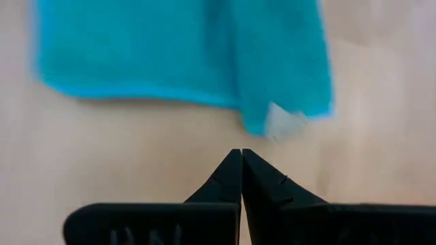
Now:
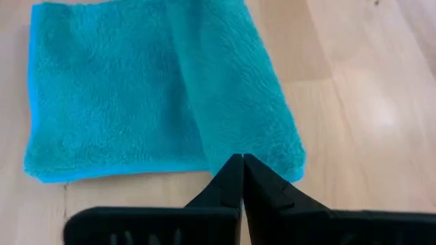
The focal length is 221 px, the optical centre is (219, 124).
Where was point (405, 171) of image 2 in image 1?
[391, 146]
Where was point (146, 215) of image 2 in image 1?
on the gripper
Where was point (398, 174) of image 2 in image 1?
[386, 147]
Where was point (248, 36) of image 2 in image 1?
out of view
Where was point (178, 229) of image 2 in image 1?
on the gripper
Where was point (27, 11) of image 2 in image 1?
out of view
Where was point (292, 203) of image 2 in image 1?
on the gripper
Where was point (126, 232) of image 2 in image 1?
on the gripper
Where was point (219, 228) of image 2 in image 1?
on the gripper
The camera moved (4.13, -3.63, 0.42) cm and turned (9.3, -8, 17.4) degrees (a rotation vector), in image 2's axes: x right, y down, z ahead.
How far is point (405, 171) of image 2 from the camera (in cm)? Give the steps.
Match in image 1: (391, 146)
Lens distortion: small
Corrected for the turn = (391, 146) rotated by (-9.3, 8, -17.4) degrees = (453, 122)
Parallax in y = 122 - 171 = -49 px
Pixels from centre = 122 - 124 = -2 px
Depth = (focal length × move down - pixels from centre × move ahead) / parallax = (221 × (-3.63) - (-2) × 0.42) / (-49) = (-802.23 - (-0.84)) / (-49) = -801.39 / (-49) = 16.4 cm
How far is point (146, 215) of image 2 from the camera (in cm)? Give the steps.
Match in image 1: it moves with the camera, so can't triangulate
Depth ≈ 3.5 cm
